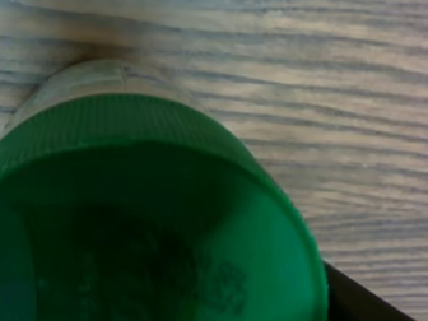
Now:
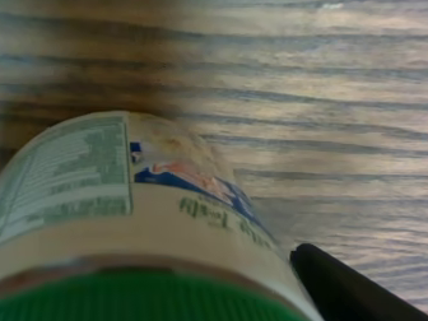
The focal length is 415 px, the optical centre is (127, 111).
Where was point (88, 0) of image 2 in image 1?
[99, 0]
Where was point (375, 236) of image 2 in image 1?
[313, 194]
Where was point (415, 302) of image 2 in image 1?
[347, 254]
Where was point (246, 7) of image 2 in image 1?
[212, 10]
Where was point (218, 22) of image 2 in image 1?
[192, 20]
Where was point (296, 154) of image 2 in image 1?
[250, 124]
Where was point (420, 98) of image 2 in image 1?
[342, 84]
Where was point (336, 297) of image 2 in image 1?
on the gripper
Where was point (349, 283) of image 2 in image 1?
on the gripper
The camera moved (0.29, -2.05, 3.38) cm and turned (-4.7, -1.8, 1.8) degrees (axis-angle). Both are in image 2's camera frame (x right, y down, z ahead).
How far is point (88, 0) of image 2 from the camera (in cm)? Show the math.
Match in image 1: (99, 0)
Lens distortion: small
With the camera's turn undone = (99, 0) rotated by (4.7, 1.8, -1.8) degrees = (107, -36)
Disparity in y = -36 − 0 = -36 px
Pixels from centre = -36 − 111 = -147 px
Depth = (focal length × move down − pixels from centre × move ahead) / disparity = (415 × (-2.05) − (-147) × 3.38) / (-36) = (-850.75 − (-496.86)) / (-36) = -353.89 / (-36) = 9.8 cm
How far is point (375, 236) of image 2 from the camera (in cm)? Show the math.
Match in image 1: (313, 194)
Lens distortion: small
With the camera's turn undone = (313, 194) rotated by (4.7, 1.8, -1.8) degrees = (328, 154)
Disparity in y = 154 − 236 = -82 px
Pixels from centre = 154 − 111 = 43 px
Depth = (focal length × move down − pixels from centre × move ahead) / disparity = (415 × (-2.05) − 43 × 3.38) / (-82) = (-850.75 − 145.34) / (-82) = -996.09 / (-82) = 12.1 cm
